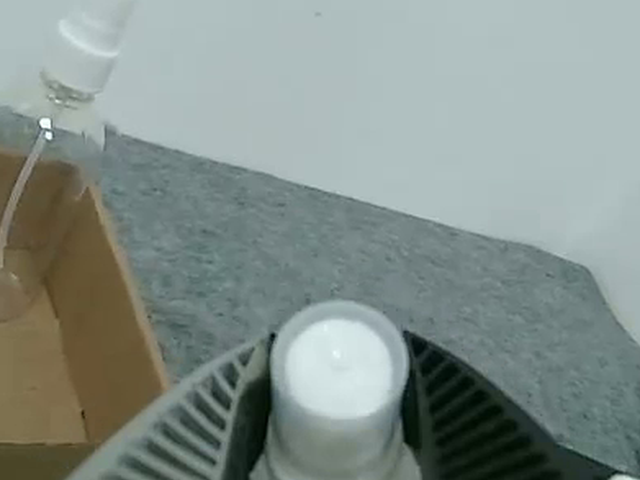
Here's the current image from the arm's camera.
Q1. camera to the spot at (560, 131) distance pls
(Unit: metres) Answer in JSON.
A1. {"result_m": 0.742}

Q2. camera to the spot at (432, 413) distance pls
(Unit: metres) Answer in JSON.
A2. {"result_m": 0.106}

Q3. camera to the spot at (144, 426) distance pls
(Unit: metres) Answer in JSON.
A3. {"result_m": 0.102}

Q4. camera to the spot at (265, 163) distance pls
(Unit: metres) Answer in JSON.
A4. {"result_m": 0.643}

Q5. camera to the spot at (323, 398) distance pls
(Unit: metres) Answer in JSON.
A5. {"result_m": 0.117}

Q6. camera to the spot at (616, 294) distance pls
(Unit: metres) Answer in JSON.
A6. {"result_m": 0.801}

